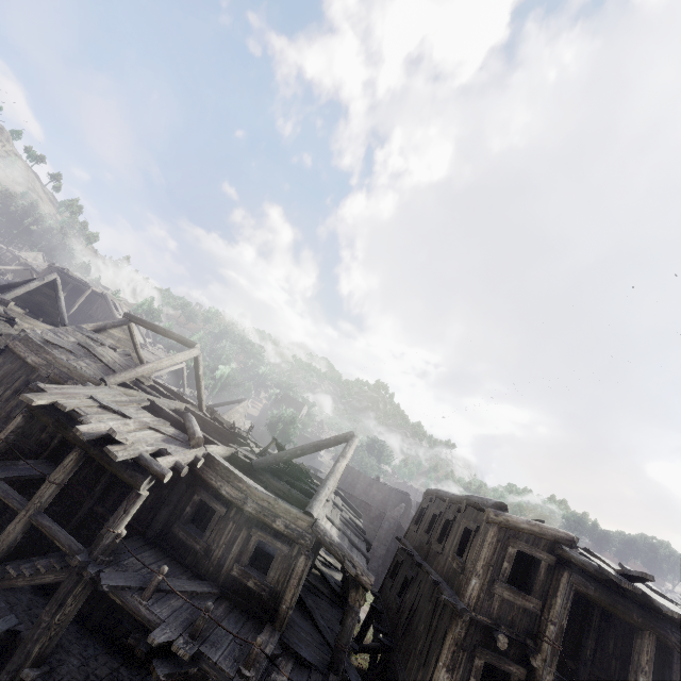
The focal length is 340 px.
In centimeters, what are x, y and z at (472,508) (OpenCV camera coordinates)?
(455, 576, 1170)

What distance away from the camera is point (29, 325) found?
21406 millimetres

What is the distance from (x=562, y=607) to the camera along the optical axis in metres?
9.10

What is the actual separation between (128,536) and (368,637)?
1538 centimetres

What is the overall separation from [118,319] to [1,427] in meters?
7.34

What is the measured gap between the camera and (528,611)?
932 centimetres

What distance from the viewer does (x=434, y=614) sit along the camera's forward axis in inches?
412

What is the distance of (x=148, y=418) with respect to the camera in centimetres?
1158

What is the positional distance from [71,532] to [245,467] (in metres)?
5.71

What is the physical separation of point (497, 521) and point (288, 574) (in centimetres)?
648

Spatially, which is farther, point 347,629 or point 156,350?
point 156,350

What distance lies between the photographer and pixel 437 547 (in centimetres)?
1277

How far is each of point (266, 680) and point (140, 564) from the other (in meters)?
4.51

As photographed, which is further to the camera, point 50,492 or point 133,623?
point 133,623

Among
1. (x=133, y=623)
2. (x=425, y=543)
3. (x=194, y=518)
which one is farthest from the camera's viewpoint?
(x=425, y=543)

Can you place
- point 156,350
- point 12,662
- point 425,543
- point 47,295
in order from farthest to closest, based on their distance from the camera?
point 156,350, point 47,295, point 425,543, point 12,662

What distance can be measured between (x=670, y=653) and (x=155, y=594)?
15.4 metres

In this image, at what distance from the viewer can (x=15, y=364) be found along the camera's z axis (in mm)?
13312

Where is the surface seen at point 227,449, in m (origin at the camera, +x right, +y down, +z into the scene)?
(-4.69, 4.51, 14.09)

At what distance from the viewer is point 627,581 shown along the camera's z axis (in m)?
8.70

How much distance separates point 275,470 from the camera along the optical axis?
14273 mm

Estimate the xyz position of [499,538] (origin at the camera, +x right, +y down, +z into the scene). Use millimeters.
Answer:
(4643, 5792, 9938)

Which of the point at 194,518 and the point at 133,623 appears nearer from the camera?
the point at 133,623
